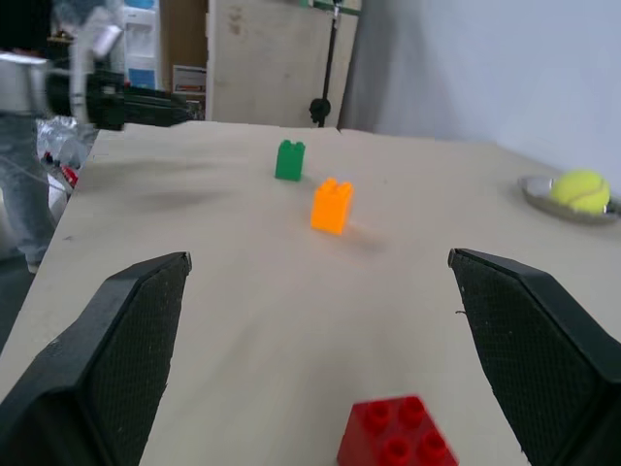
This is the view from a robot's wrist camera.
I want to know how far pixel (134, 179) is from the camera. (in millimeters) About 414 millimeters.
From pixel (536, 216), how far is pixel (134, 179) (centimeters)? About 49.2 centimeters.
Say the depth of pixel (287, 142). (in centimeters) About 46.8 centimeters.
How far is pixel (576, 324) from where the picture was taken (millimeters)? About 64 millimeters.
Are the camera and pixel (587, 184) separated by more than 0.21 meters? Yes.
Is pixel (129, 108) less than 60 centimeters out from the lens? Yes.
